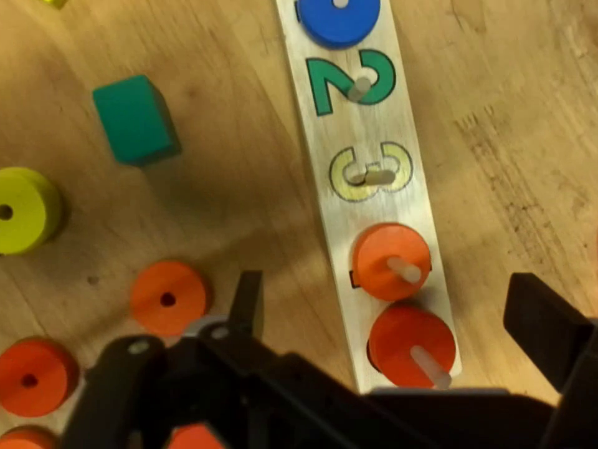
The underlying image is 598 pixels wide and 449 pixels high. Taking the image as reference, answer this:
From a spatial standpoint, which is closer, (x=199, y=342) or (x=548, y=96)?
(x=199, y=342)

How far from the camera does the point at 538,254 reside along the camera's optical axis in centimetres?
24.2

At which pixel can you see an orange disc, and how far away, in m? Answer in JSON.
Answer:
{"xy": [384, 265], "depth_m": 0.216}

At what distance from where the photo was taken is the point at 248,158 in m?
0.23

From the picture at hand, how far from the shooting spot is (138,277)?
21.9cm

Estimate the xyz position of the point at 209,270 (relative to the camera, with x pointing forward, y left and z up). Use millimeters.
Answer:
(230, 45, -23)

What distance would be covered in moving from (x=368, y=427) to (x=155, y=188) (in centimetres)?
18.0

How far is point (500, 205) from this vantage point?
23.9 centimetres

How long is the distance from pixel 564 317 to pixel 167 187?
0.18 metres

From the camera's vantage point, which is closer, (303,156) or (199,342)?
(199,342)

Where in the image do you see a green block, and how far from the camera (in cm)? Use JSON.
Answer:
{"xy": [131, 119], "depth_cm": 19.1}

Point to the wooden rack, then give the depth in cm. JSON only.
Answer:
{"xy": [359, 133], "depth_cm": 22.0}

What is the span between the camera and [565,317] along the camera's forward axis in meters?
0.13

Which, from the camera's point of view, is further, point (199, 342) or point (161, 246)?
point (161, 246)

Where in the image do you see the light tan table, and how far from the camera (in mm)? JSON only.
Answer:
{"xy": [249, 212], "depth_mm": 230}

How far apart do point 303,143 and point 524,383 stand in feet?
0.57

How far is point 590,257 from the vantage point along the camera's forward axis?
0.800ft

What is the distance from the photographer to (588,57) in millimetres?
239

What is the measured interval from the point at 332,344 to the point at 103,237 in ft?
0.42

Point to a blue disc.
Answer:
(337,19)

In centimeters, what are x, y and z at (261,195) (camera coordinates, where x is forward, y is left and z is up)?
(23.0, 1.9, 1.5)

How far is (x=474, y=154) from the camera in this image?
236mm
